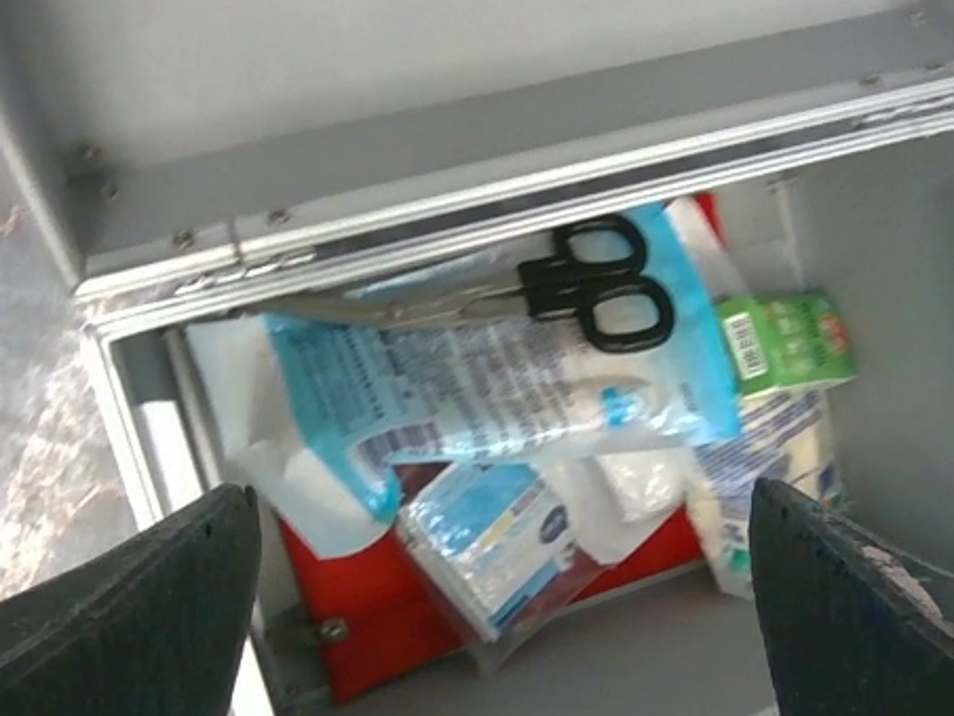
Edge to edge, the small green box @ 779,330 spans 1.3 in.
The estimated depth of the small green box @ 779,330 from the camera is 12.6 in.
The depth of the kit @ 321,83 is 8.8 in.
